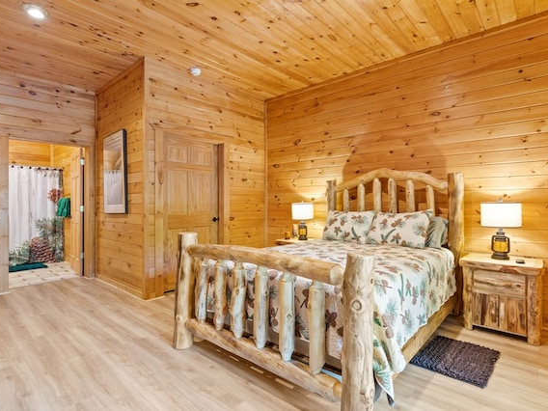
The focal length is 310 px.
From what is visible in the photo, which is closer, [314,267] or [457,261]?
[314,267]

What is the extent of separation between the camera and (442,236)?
2.99 m

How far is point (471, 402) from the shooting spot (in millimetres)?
1713

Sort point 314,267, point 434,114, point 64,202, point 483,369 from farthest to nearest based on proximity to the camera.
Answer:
point 64,202, point 434,114, point 483,369, point 314,267

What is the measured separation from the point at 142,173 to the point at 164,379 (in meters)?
2.43

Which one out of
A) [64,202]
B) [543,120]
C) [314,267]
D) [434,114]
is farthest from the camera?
[64,202]

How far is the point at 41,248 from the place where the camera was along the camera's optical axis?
19.9 feet

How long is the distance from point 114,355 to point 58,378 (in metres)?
0.36

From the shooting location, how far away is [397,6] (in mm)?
2632

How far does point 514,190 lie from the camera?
2.82 m

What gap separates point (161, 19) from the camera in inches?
115

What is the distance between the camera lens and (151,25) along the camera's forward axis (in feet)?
9.89

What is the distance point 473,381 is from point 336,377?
961mm

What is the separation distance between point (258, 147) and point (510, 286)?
3713 millimetres

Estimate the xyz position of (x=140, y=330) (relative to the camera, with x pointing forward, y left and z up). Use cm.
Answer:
(281, 117, -110)

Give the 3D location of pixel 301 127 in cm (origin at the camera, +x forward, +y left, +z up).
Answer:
(461, -41, 115)

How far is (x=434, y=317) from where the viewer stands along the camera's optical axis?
2.40m

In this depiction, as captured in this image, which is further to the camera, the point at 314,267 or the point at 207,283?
the point at 207,283

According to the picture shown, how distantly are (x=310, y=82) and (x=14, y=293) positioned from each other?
184 inches

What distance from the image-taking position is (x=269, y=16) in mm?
2838

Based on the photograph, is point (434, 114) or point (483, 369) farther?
point (434, 114)

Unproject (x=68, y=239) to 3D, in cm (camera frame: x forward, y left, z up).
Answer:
(610, 390, -65)

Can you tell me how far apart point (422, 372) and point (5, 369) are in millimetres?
2800
